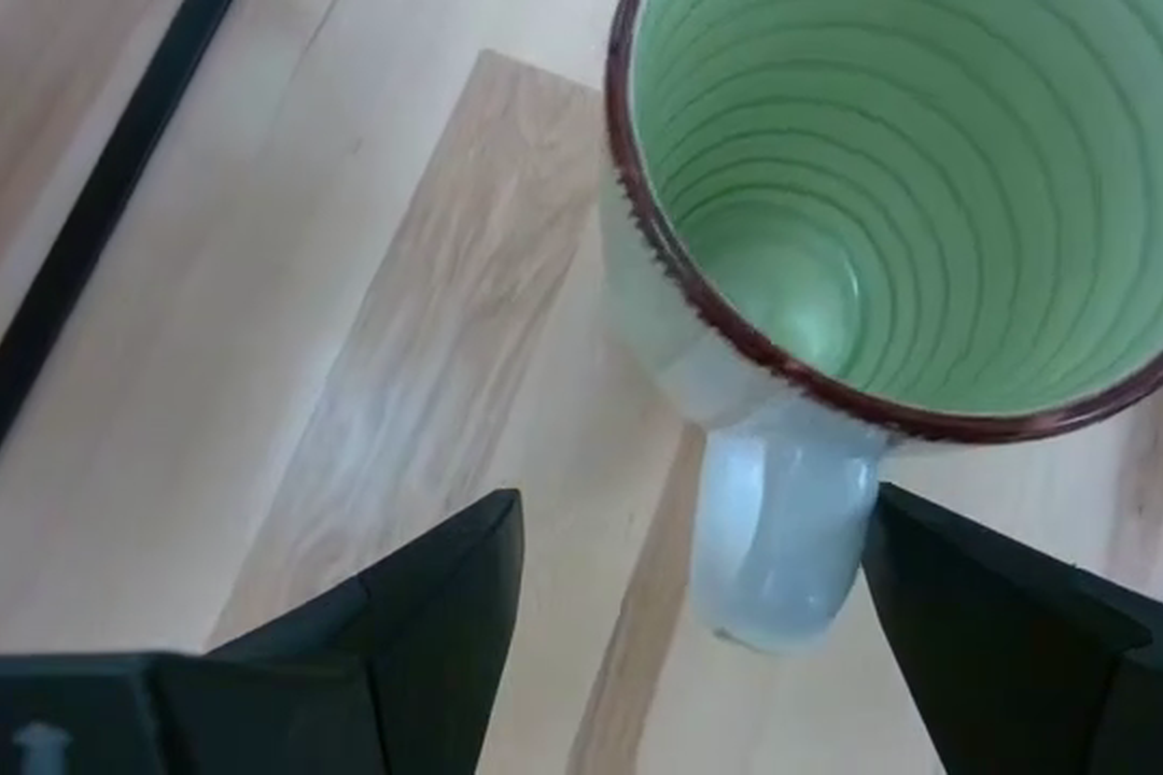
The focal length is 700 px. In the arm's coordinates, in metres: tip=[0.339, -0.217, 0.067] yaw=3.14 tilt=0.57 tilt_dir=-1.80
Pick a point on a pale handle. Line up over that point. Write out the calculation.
Pale handle: pixel (791, 524)
Going straight down, the gripper lands at: (623, 526)
Error right in the picture ≈ 0.013 m
Error up in the picture ≈ -0.001 m
Picture right, in the arm's axes = (cos(yaw), sin(yaw)) = (cos(3.14), sin(3.14)) = (-1.000, 0.002)
Picture up, in the arm's axes = (-sin(yaw), cos(yaw)) = (-0.002, -1.000)
Move = error right · picture right + error up · picture up = 0.013 · (-1.000, 0.002) + (-0.001) · (-0.002, -1.000) = (-0.013, 0.001) m
New position = tip + move = (0.339, -0.217) + (-0.013, 0.001) = (0.326, -0.216) m
Length of the move = √((-0.013)² + 0.001²) = 0.013 m
Lined up before the move (within 0.02 m)? 0.013 < 0.02, so yes
